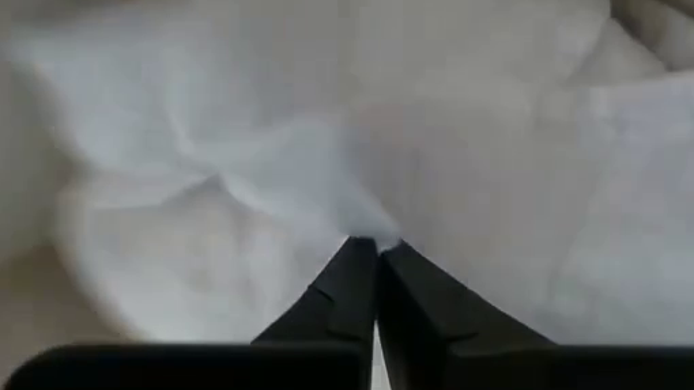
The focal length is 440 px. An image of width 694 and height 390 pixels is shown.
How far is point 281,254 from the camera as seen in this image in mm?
148

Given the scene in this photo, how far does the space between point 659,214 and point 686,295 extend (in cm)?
2.5

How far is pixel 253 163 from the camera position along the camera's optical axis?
14.2cm

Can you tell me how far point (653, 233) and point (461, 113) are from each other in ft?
0.218

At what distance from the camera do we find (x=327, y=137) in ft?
0.445

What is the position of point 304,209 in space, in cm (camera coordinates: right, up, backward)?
(-1.4, -0.5, -14.1)

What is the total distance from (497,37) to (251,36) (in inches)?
2.86

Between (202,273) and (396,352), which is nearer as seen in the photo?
(396,352)

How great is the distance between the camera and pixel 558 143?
5.19 inches

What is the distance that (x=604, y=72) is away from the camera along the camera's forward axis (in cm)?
12.8

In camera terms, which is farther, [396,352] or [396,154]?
[396,154]

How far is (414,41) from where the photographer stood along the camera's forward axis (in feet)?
0.419

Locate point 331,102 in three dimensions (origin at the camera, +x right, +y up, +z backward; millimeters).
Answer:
(-5, 28, -134)

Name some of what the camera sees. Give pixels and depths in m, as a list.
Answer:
- white cloth (358,216): 0.137 m

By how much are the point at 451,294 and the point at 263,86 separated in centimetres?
9.1

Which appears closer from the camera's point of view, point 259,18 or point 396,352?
point 396,352

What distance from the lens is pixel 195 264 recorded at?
158 millimetres

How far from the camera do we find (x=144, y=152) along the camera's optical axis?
5.87 inches
